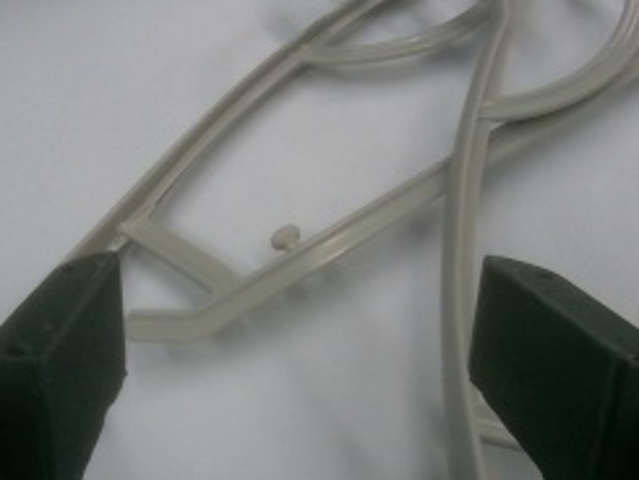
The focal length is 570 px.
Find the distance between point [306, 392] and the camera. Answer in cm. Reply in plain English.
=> Roughly 17.8 centimeters from the viewpoint.
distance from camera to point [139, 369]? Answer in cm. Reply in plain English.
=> Roughly 18.4 centimeters.
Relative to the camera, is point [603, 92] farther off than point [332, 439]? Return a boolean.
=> True
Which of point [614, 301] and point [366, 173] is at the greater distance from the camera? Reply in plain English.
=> Point [366, 173] is deeper.
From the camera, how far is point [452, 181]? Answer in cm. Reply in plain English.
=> The camera is 19.6 centimeters from point [452, 181].
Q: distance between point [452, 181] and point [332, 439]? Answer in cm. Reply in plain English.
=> Around 9.2 centimeters.
